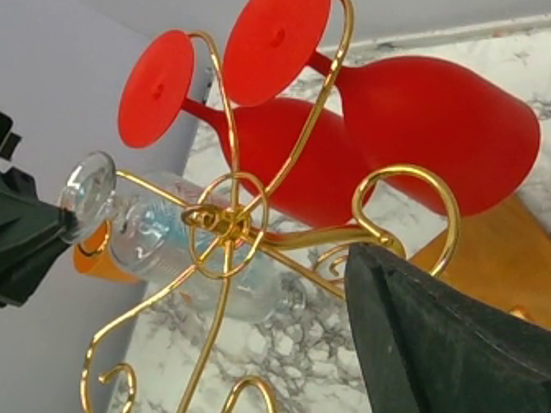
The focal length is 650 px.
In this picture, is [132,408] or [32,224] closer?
[32,224]

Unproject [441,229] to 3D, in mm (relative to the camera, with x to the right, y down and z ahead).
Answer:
(152, 21, 626)

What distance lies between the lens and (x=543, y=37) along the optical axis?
2.020 feet

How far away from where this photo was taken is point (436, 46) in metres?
0.70

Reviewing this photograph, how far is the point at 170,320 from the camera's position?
34.35 inches

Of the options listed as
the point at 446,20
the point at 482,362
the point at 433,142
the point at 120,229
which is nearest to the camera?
the point at 482,362

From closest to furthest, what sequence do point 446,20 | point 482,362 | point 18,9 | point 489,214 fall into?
point 482,362, point 489,214, point 446,20, point 18,9

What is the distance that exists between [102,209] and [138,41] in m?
0.65

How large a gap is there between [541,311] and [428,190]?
0.21 metres

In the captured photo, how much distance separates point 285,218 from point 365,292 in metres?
0.64

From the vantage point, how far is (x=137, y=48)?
3.127 feet

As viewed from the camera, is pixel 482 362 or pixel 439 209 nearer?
pixel 482 362

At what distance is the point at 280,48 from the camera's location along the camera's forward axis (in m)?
0.31

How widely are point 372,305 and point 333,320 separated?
557mm

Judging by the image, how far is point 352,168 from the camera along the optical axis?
0.44 metres

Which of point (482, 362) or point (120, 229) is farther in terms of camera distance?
point (120, 229)

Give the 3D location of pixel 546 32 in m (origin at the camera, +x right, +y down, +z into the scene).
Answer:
(0.245, -0.160, 0.615)

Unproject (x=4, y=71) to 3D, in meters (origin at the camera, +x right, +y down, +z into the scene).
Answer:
(-0.364, -0.181, 0.820)

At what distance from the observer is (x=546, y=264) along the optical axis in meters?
0.53

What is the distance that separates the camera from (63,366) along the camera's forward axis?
913 mm

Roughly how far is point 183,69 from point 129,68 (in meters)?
0.63

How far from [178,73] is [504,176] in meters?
0.19

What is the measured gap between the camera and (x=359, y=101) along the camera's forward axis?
353mm
